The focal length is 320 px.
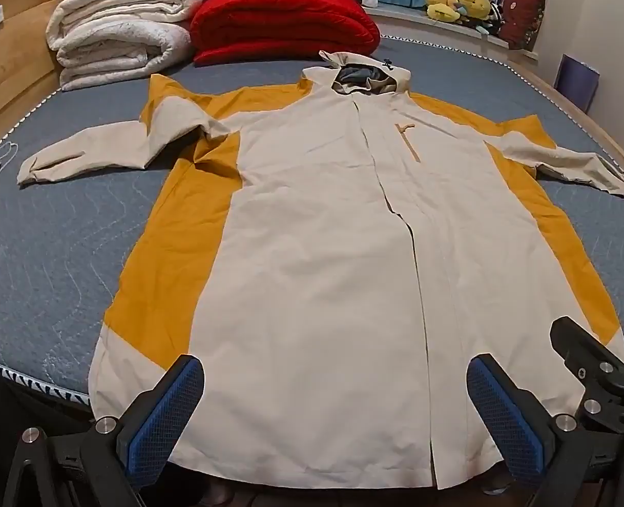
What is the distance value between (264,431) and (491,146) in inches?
23.80

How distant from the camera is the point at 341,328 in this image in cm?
26.5

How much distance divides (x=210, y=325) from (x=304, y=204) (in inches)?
6.78

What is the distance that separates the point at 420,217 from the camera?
35.4 centimetres

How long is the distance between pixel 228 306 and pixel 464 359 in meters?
0.220

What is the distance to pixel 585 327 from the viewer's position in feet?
0.862

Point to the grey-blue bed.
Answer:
(29,263)

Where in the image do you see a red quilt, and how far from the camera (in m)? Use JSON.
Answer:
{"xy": [281, 24], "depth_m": 0.742}

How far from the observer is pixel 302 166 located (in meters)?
0.434

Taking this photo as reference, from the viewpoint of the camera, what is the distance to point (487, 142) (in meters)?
0.532

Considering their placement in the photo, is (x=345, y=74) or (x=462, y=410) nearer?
(x=462, y=410)

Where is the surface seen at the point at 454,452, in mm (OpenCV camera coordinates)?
(114, 164, 202)

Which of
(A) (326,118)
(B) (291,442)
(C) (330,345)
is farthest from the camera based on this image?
(A) (326,118)

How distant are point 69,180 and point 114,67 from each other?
0.615 m

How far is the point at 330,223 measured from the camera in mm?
341

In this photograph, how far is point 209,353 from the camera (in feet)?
0.833

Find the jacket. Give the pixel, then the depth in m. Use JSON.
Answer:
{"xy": [336, 242], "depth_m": 0.322}

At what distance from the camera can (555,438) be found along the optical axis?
5.4cm

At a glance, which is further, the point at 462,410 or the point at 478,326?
the point at 478,326

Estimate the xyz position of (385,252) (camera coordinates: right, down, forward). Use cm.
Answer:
(7.3, -0.1, 31.0)
